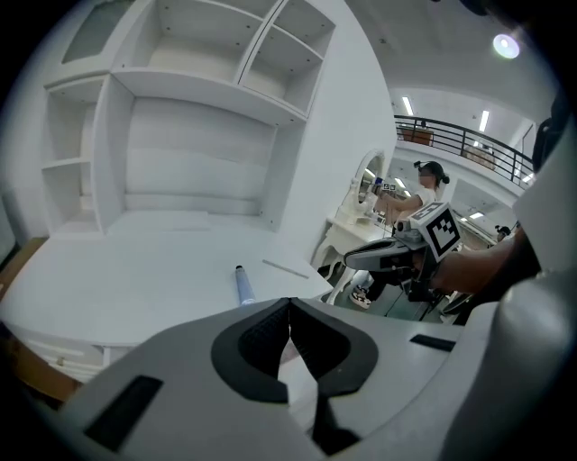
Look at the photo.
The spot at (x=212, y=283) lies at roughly 29.1 cm from the camera.
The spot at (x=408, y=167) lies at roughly 315.9 cm from the camera.
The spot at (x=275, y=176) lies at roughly 65.1 cm from the camera.
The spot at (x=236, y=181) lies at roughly 65.8 cm from the camera.
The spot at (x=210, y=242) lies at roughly 42.9 cm from the camera.
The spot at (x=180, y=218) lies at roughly 49.2 cm from the camera.
